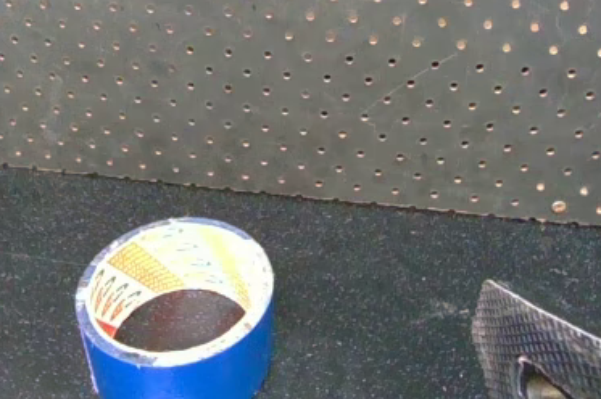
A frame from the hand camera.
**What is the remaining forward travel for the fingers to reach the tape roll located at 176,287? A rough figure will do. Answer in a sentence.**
Looking down the gripper's axis, the fingertips are behind the tape roll located at 176,287 by 126 mm.

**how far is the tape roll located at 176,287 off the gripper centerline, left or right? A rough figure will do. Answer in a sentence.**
To line the gripper up with the tape roll located at 176,287, it needs to move 42 mm left.

